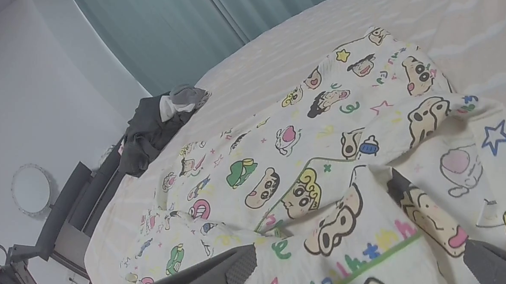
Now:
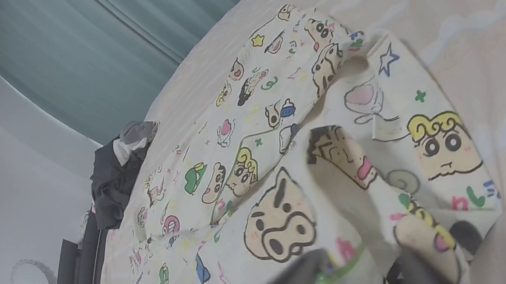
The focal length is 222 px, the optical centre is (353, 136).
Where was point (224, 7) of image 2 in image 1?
[300, 1]
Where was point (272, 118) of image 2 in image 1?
[348, 148]
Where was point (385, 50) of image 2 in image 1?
[495, 124]
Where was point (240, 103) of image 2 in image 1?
[311, 115]
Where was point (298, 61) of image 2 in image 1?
[385, 94]
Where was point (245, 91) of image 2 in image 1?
[319, 104]
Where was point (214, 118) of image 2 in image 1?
[277, 118]
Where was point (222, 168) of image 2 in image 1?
[276, 177]
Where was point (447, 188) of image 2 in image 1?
out of view
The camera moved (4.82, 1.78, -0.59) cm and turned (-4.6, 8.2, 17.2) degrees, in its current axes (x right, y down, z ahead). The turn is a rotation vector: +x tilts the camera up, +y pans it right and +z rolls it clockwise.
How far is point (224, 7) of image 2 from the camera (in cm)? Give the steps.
Match in image 1: (300, 1)
Lens distortion: too large to triangulate
Depth ≈ 121.8 cm
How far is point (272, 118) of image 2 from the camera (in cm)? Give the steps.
Match in image 1: (348, 148)
Lens distortion: small
Without the rotation = (348, 148) rotated by (4.6, -8.2, -17.2) degrees = (318, 136)
Parallax in x = 318 − 272 = 46 px
Pixels from centre = 318 − 353 = -35 px
Depth = (focal length × move right − pixels from centre × move ahead) ÷ parallax = (222 × 4.82 − (-35) × (-0.59)) ÷ 46 = (1070.04 − 20.65) ÷ 46 = 1049.39 ÷ 46 = 22.8 cm
